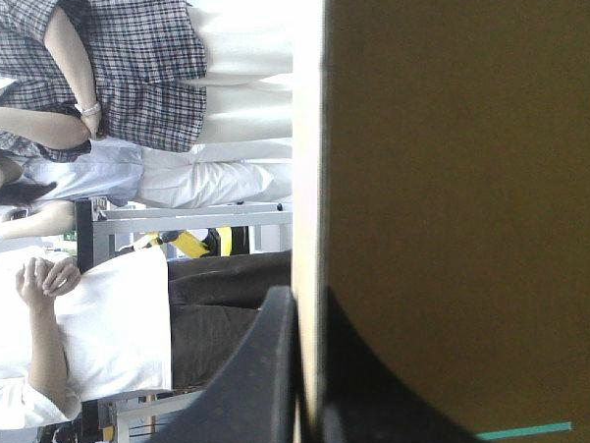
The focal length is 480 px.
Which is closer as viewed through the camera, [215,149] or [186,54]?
[186,54]

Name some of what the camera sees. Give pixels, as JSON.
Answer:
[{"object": "box", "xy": [457, 182]}]

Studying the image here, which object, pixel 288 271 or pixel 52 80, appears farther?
pixel 288 271

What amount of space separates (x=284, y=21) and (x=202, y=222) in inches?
29.15

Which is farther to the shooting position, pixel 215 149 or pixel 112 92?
pixel 215 149

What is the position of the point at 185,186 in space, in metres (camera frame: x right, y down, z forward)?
(-0.375, -0.121, 1.656)

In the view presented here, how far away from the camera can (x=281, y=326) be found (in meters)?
0.10

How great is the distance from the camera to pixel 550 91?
6.19 inches

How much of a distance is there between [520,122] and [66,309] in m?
1.24

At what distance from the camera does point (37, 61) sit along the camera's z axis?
1155mm

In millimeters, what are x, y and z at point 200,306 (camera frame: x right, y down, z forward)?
(-248, 225, 1297)

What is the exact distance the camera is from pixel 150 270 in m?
1.30

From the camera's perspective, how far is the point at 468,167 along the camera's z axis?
15.9 centimetres

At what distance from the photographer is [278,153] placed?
1.68 m

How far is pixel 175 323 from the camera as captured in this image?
124.9 centimetres

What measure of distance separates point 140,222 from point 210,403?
156.0cm

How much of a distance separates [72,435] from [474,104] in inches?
66.79

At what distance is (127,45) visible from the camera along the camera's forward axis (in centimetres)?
115.9
